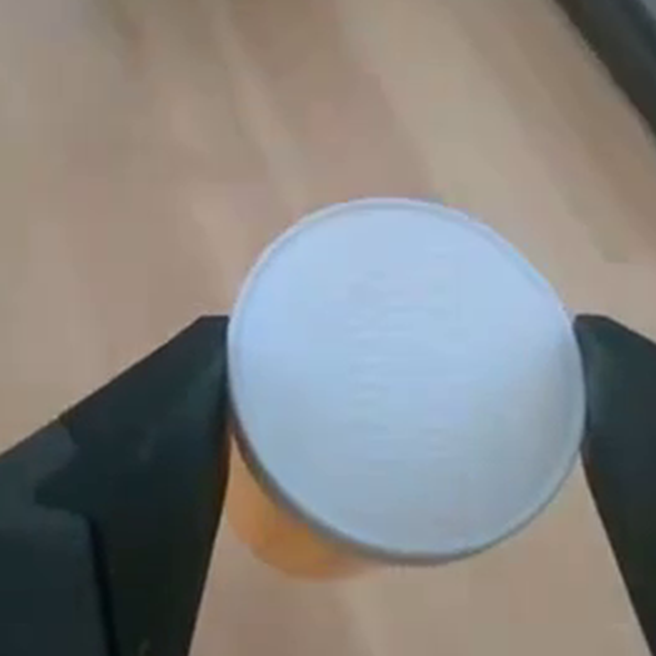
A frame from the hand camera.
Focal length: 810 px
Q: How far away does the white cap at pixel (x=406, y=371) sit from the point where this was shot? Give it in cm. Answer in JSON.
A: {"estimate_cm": 9.2}
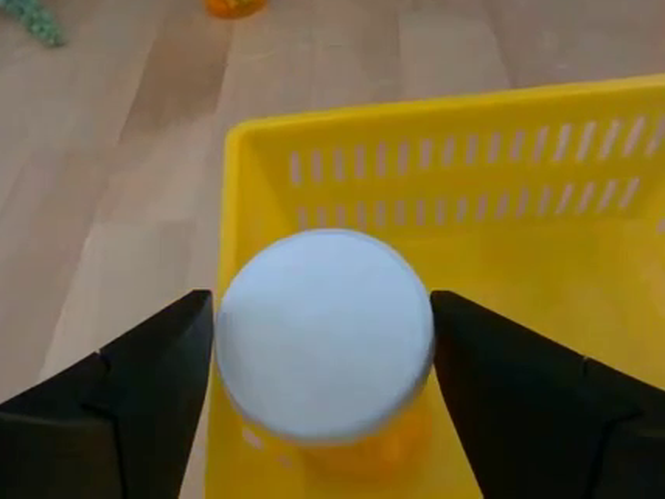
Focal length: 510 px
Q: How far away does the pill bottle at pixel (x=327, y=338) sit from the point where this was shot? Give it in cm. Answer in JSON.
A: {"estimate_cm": 9.5}
